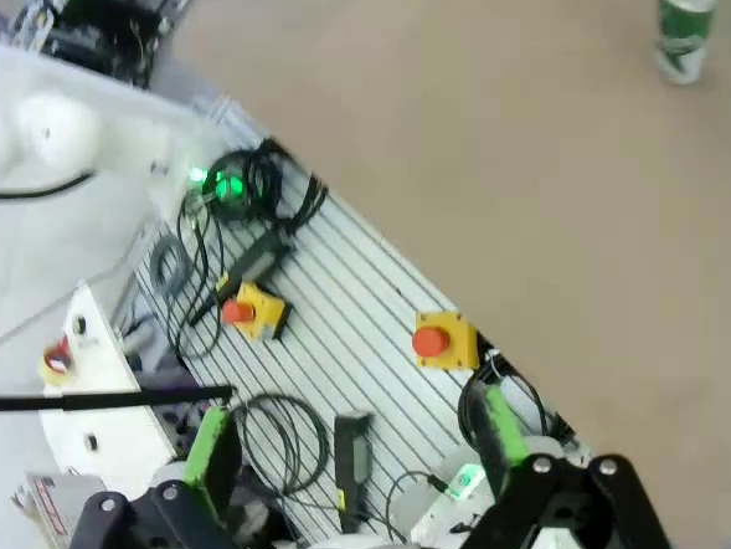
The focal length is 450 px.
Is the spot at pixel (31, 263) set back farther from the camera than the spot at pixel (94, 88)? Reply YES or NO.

NO

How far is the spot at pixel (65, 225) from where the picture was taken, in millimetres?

1081 mm

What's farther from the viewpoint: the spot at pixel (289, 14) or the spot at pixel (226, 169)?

the spot at pixel (226, 169)

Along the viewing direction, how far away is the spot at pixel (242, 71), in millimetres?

651 mm

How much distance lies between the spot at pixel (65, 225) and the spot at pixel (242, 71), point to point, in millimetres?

822 mm

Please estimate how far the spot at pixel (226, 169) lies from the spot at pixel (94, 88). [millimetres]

1124 mm

